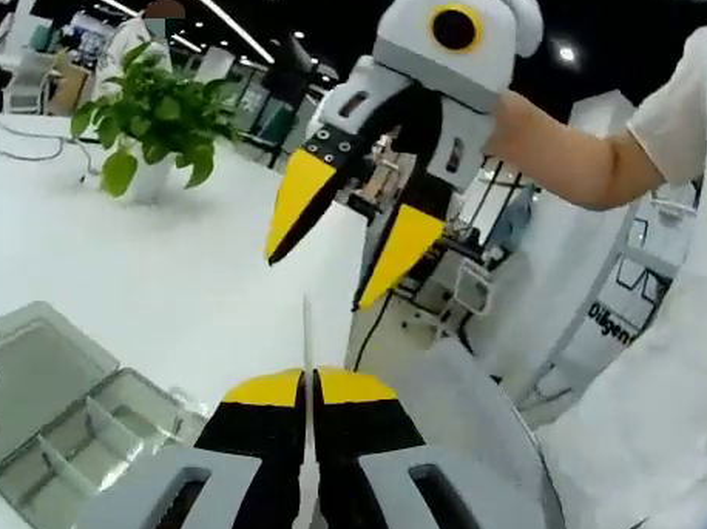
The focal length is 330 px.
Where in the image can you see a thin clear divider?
(307, 338)

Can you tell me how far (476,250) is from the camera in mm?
2946

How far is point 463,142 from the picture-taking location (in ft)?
0.50

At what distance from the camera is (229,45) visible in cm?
445.1

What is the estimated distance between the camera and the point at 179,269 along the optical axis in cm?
44.7

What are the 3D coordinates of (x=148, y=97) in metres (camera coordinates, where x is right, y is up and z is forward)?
(-0.374, 0.304, 0.455)

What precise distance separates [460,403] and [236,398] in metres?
0.25

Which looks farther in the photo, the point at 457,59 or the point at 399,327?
the point at 399,327

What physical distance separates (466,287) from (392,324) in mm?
653

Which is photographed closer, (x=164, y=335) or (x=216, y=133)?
(x=164, y=335)

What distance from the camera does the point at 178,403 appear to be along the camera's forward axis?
0.21m

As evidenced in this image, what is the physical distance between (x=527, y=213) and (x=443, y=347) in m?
2.73

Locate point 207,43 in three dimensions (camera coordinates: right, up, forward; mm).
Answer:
(-2527, 3941, 4404)

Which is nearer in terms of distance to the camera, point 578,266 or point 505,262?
point 578,266

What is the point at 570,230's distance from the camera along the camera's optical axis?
1.98m

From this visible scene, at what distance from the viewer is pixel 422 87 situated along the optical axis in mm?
161

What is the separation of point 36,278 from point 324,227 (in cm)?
93.3

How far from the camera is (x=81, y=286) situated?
0.29 m
